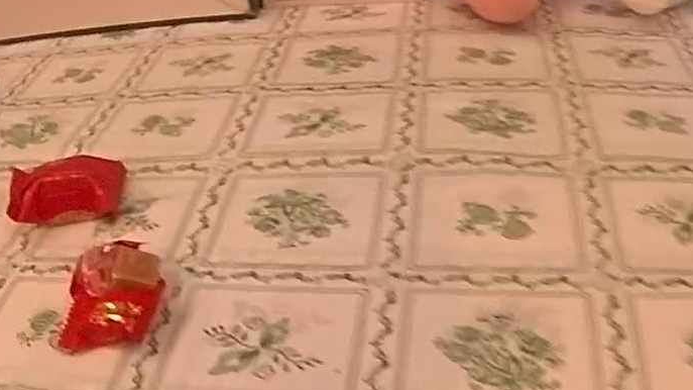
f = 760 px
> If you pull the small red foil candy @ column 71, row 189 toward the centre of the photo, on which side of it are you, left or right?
right
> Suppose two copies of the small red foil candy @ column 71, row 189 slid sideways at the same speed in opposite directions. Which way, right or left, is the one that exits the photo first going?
left
